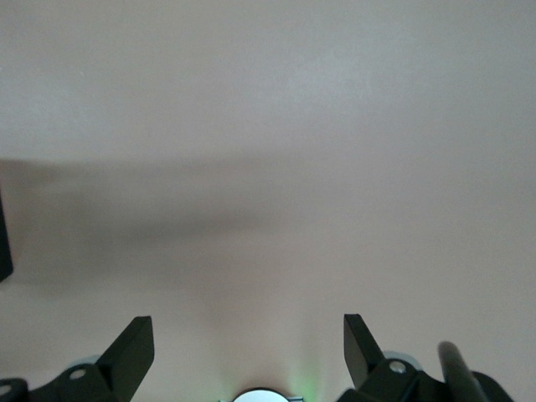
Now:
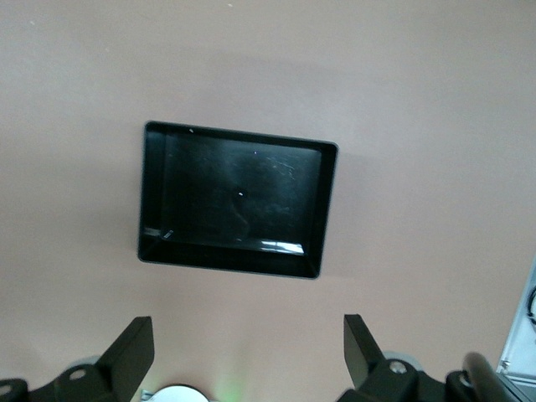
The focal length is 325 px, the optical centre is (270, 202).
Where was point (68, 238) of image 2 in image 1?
[105, 275]
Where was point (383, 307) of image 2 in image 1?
[445, 267]
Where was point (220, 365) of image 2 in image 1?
[289, 361]
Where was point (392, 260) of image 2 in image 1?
[445, 216]
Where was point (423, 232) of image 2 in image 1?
[474, 176]
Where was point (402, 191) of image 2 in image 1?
[441, 137]
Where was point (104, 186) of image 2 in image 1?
[123, 216]
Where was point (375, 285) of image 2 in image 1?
[432, 245]
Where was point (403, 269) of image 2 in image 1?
[459, 221]
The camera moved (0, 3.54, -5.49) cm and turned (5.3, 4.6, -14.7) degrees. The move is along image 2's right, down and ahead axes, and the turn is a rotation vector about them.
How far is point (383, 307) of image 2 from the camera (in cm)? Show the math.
Same point in image 1: (445, 267)
Lens distortion: small
Without the rotation = (445, 267) rotated by (-5.3, -4.6, 14.7) degrees = (392, 335)
Parallax in y = 335 - 307 = 28 px
Pixels from centre = 335 - 202 = 133 px
Depth = (focal length × move down - pixels from centre × move ahead) / parallax = (325 × 3.54 - 133 × (-5.49)) / 28 = (1150.5 - (-730.17)) / 28 = 1880.67 / 28 = 67.2 cm
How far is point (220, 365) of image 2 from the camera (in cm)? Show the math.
Same point in image 1: (289, 361)
Lens distortion: small
Without the rotation = (289, 361) rotated by (-5.3, -4.6, 14.7) degrees = (216, 397)
Parallax in y = 397 - 365 = 32 px
Pixels from centre = 397 - 202 = 195 px
Depth = (focal length × move down - pixels from centre × move ahead) / parallax = (325 × 3.54 - 195 × (-5.49)) / 32 = (1150.5 - (-1070.55)) / 32 = 2221.05 / 32 = 69.4 cm
